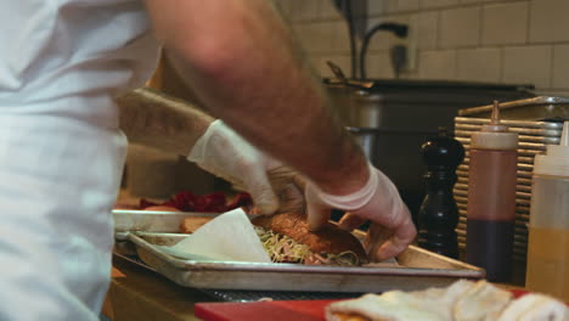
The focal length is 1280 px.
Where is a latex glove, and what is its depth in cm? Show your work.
Position in the image: (247, 169)
Edges: (200, 138), (303, 208)
Apparent size = sqrt((303 - 200)^2 + (208 - 138)^2) = 125 px
True size ≈ 18.2 cm
Distance from the camera = focal length * true size / apparent size = 1280 * 18.2 / 125 = 186.4 cm
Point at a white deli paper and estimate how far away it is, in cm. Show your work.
Position in the image: (223, 241)
Edges: (161, 247), (258, 238)
Apparent size = sqrt((258 - 161)^2 + (247 - 238)^2) = 97 px
True size ≈ 12.9 cm
Distance from the camera = focal length * true size / apparent size = 1280 * 12.9 / 97 = 170.2 cm
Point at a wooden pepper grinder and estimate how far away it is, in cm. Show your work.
Position in the image: (440, 195)
Edges: (438, 252), (443, 128)
Apparent size = sqrt((443 - 438)^2 + (252 - 128)^2) = 124 px
True size ≈ 17.5 cm
Distance from the camera = focal length * true size / apparent size = 1280 * 17.5 / 124 = 180.6 cm
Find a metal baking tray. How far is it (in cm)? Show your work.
Position in the image: (285, 276)
Edges: (117, 251), (482, 276)
Apparent size = sqrt((482 - 117)^2 + (276 - 251)^2) = 366 px
True size ≈ 43.8 cm
Distance from the camera = focal length * true size / apparent size = 1280 * 43.8 / 366 = 153.2 cm
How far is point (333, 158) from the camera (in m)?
1.393
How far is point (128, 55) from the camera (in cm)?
143.4
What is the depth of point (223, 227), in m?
1.703
